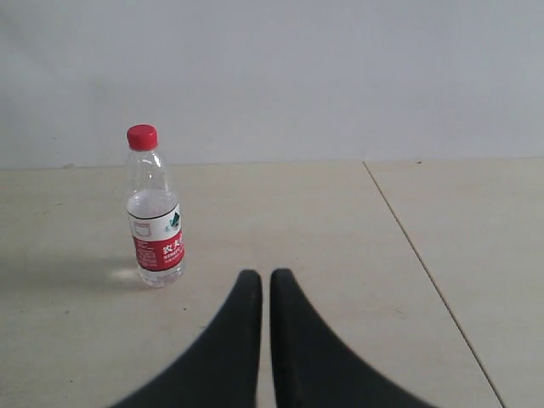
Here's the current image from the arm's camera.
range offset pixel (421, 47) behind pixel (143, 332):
22.6 centimetres.
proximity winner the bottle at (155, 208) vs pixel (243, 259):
The bottle at (155, 208).
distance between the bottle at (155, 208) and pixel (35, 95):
39.4 centimetres.
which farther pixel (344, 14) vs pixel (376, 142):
Pixel (376, 142).
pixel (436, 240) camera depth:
69.6 centimetres.
